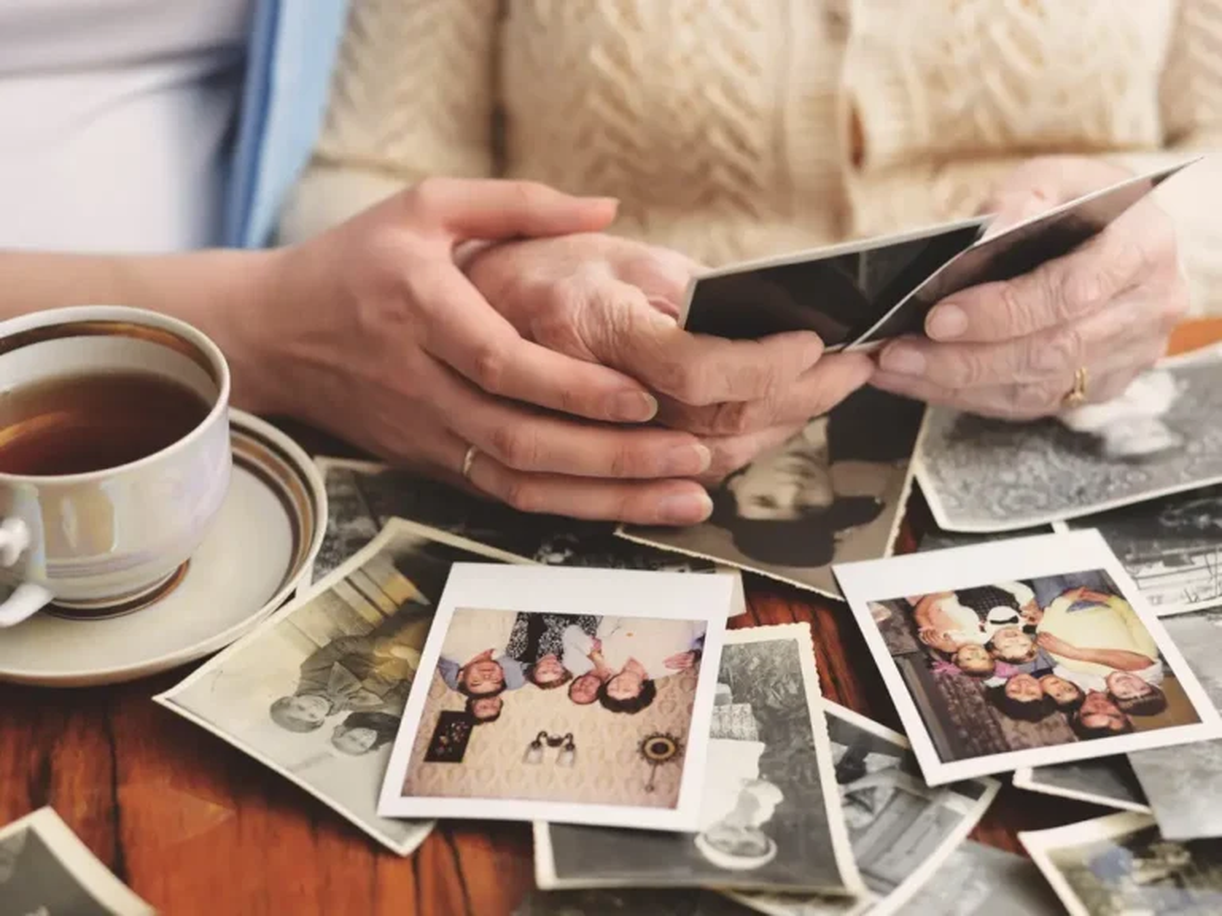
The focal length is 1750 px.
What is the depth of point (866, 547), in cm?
56.2
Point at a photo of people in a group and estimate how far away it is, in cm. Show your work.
Position in the image: (1030, 667)
Edge pixels: (890, 651), (1179, 683)
Apparent size = sqrt((1179 - 890)^2 + (683 - 651)^2) = 291 px
True size ≈ 8.6 cm
Depth = focal length * true size / apparent size = 1750 * 8.6 / 291 = 51.7 cm
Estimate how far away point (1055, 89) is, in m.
0.742
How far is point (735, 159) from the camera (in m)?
0.751
